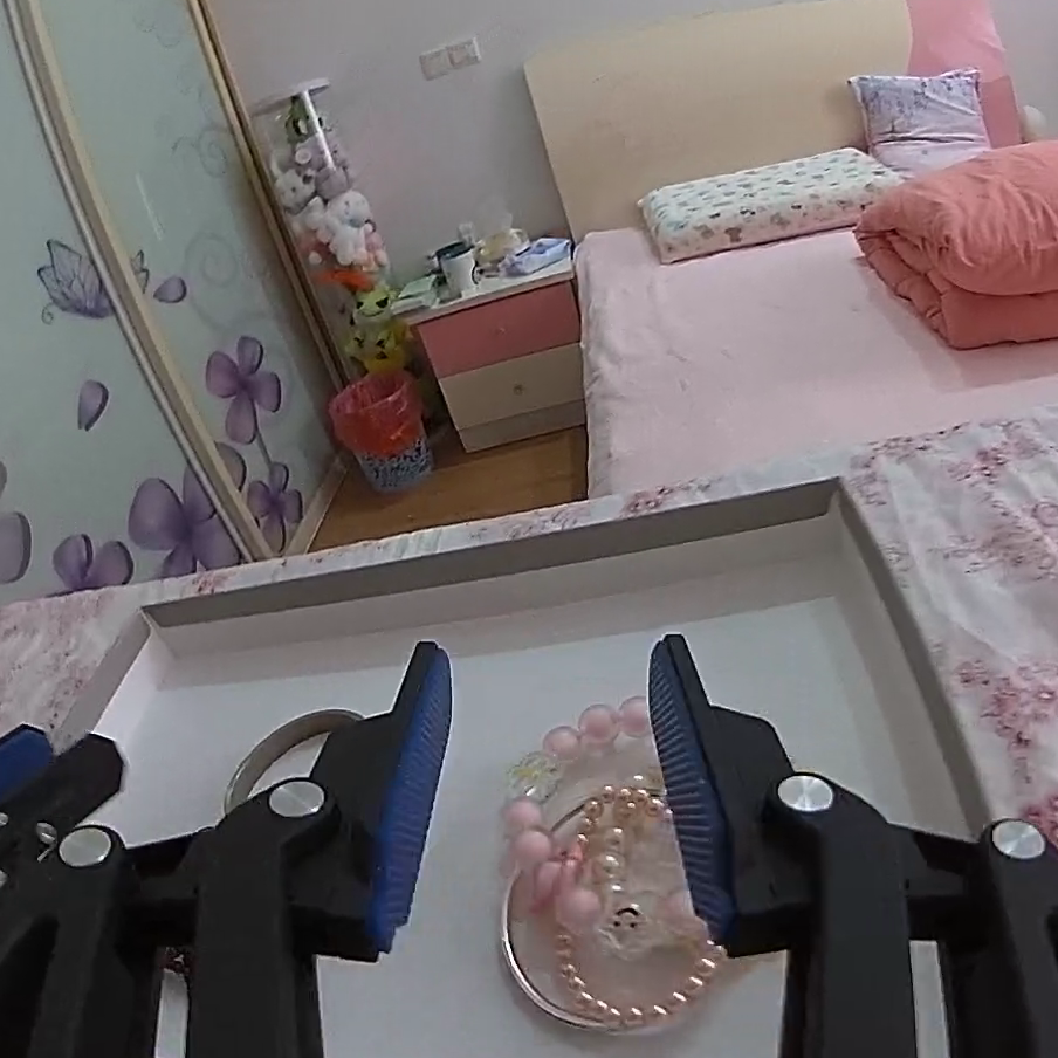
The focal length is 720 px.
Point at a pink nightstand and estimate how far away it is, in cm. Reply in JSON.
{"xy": [503, 349], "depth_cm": 191.8}
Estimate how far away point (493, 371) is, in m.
1.956
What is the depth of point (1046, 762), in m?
0.159
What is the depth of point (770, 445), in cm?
91.6
